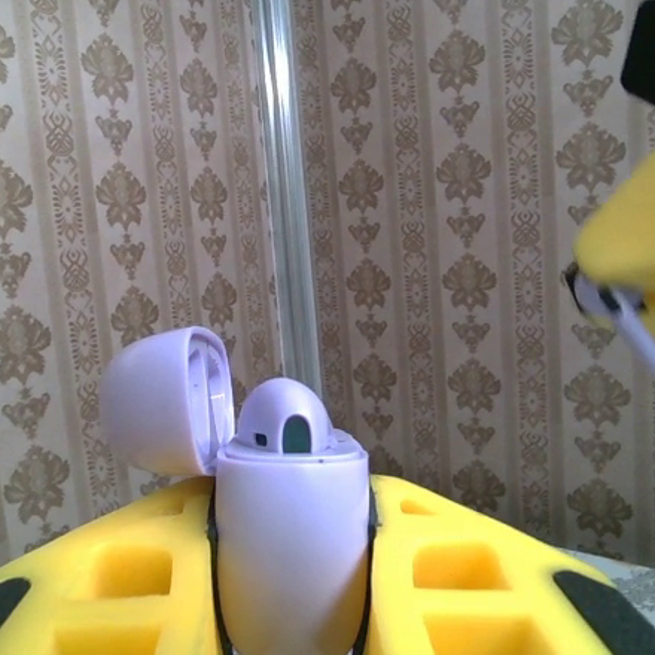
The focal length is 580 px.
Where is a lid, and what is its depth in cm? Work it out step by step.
Position in the image: (165, 395)
Edges: (166, 332), (166, 474)
Size in the image = 474 - 332 = 142 px
Real size: about 1.9 cm
Distance from the camera = focal length * real size / size in the image = 580 * 1.9 / 142 = 7.8 cm
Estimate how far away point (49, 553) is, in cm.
6.6
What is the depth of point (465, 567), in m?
0.068
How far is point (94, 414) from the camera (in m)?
0.603
